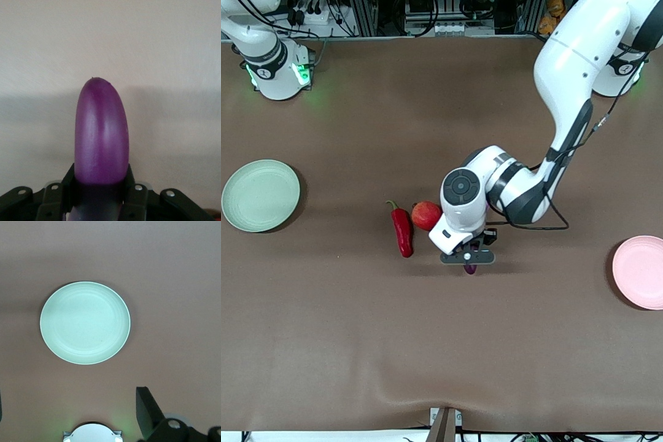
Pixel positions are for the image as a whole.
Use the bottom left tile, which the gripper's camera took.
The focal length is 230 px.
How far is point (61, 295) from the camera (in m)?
0.563
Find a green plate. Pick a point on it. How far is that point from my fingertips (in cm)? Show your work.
Where the fingertips would meet: at (68, 391), depth ~ 16.4 cm
Green plate: at (85, 321), depth ~ 59.0 cm
Forward = object depth - fingertip depth = 59.0 - 16.4 = 42.6 cm
Right of the fingertips ~ 1.5 cm
Down from the fingertips ~ -2.5 cm
Straight-line distance = sqrt(forward**2 + right**2 + down**2) = sqrt(42.6**2 + 1.5**2 + (-2.5)**2) = 42.7 cm
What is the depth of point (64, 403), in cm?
69.1
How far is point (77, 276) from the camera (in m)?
0.557
